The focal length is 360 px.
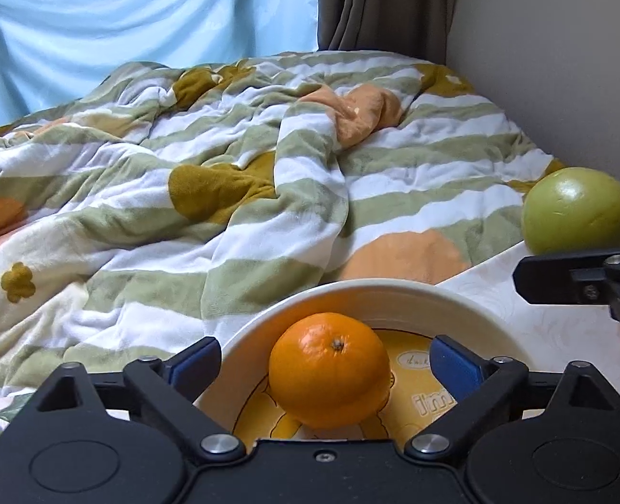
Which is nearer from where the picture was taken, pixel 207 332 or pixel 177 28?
pixel 207 332

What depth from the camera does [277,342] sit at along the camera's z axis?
164 mm

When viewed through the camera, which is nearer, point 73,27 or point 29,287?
point 29,287

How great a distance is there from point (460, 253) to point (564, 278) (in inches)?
13.54

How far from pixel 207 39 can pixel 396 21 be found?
66.1 centimetres

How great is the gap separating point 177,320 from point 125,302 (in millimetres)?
88

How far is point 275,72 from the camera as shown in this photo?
836 millimetres

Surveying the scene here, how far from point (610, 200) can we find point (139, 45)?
4.335 ft

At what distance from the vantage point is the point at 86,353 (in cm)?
38.0

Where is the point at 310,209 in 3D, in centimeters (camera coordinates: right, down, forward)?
(0.1, -5.3, 44.5)

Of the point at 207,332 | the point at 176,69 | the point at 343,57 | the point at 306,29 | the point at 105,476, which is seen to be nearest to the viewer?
the point at 105,476

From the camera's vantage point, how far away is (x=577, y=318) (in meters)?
0.21

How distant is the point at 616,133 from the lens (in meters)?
0.55

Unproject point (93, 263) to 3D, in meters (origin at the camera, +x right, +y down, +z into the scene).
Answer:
(-0.329, 0.016, 0.471)

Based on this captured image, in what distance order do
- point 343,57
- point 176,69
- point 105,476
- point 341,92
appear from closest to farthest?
point 105,476 < point 341,92 < point 176,69 < point 343,57

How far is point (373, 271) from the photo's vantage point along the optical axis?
1.390 feet

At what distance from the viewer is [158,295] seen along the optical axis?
0.44 metres

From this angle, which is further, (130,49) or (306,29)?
(306,29)

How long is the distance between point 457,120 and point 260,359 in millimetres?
716

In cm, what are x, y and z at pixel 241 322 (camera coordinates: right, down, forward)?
(-7.3, 7.4, 36.8)

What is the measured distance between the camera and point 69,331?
0.40 meters

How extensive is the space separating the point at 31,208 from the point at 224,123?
1.447 feet

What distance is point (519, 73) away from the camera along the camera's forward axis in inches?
30.95
